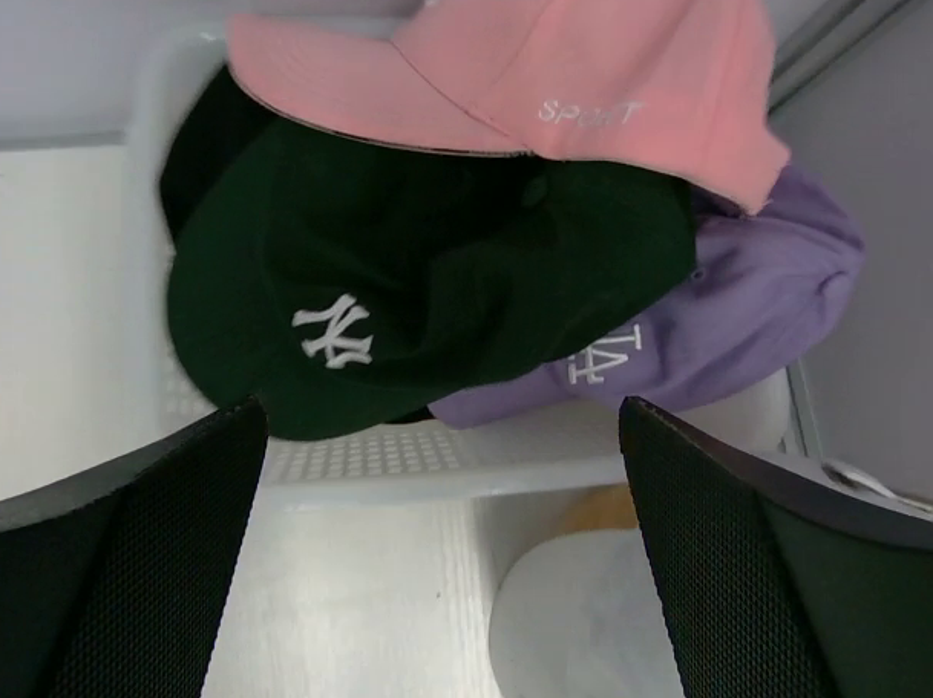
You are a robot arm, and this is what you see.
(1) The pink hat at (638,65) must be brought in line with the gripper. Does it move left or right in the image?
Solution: left
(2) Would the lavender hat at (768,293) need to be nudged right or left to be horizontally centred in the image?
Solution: left
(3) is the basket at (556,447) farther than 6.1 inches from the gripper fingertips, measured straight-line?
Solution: yep
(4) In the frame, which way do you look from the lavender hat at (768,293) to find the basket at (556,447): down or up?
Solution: down
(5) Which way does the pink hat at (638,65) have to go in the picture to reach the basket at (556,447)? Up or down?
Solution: down
